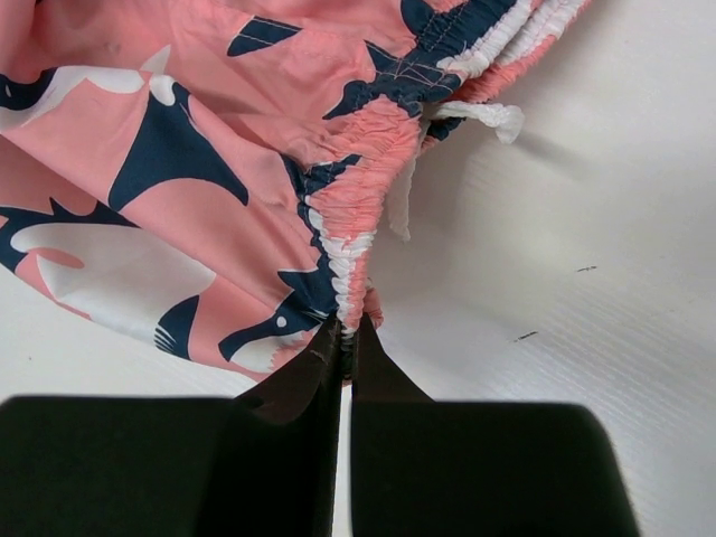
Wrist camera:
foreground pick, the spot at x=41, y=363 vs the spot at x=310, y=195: spot at x=310, y=195
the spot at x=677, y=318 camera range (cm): 16.5
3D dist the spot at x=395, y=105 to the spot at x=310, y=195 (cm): 4.2
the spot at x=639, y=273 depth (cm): 16.7
